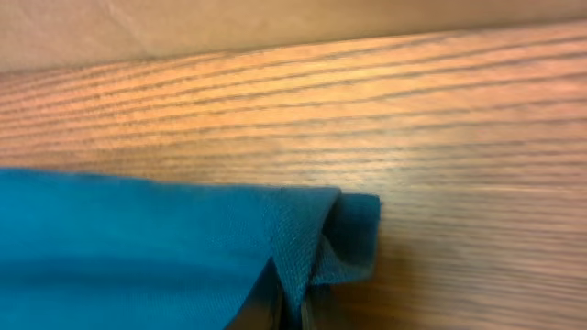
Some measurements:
- depth check: the spot at pixel (441, 247) vs the spot at pixel (206, 164), which is farther
= spot at pixel (206, 164)
- Distance to the spot at pixel (315, 93) exceeds distance to the spot at pixel (516, 299) by how much, in inches? Round it.
= 2
- What's the camera depth reading for the spot at pixel (355, 134), in inches? Round it.
= 6
- Tell me the distance from the viewpoint to the spot at pixel (348, 87). I need it in inches. Round it.
= 6
